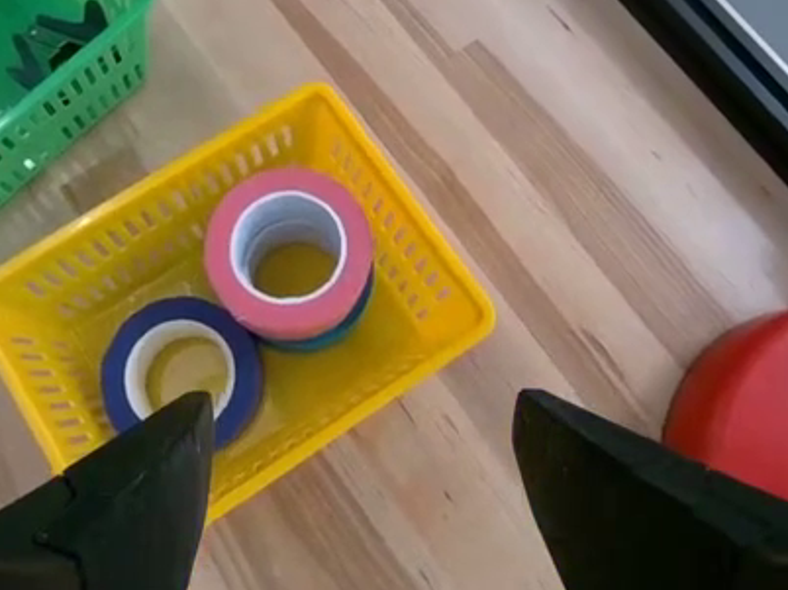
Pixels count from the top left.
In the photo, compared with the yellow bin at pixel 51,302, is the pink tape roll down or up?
Up
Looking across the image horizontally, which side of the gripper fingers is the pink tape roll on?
Left
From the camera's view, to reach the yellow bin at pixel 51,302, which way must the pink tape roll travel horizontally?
Left
